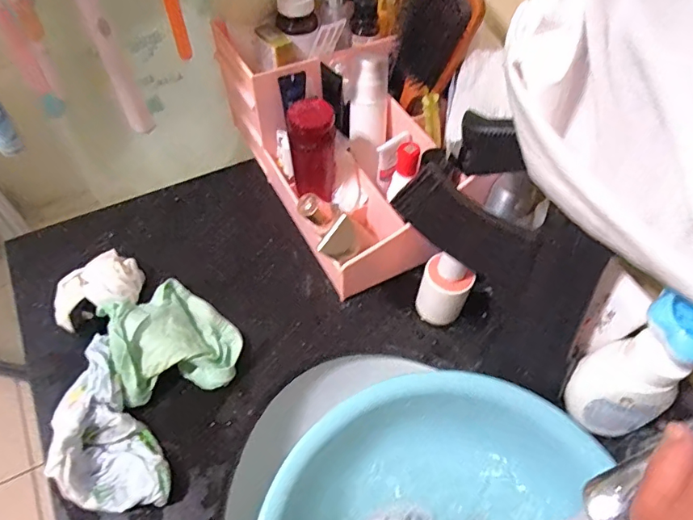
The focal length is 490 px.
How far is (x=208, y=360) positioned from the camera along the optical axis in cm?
49.6

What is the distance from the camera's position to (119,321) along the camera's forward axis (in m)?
0.468

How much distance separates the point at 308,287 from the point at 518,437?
28.5 centimetres

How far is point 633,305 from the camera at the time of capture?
16.46 inches

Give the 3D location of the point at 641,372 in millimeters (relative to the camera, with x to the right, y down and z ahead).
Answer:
(247, 94, 408)

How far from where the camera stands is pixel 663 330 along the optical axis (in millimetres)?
356

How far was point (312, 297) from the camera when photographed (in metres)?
0.559

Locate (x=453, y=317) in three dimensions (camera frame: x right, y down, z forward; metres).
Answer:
(0.118, 0.063, 0.535)

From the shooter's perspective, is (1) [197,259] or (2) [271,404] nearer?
(2) [271,404]

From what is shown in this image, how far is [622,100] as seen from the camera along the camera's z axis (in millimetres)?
305

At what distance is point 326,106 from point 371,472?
386 mm

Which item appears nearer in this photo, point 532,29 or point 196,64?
point 532,29

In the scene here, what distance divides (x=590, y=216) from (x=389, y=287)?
0.260 metres

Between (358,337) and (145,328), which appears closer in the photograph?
(145,328)

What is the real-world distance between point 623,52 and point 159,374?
0.453 m

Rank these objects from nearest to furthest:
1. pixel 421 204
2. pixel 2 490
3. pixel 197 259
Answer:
pixel 421 204 → pixel 197 259 → pixel 2 490

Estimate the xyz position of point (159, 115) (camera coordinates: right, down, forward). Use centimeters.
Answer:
(-59.8, -46.1, 155.8)

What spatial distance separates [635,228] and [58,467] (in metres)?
0.492

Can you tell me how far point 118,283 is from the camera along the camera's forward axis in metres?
0.519

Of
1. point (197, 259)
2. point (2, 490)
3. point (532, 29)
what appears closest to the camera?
point (532, 29)

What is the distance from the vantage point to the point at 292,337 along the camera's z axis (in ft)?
1.744

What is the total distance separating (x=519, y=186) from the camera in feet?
1.602

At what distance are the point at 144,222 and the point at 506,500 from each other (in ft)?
1.752
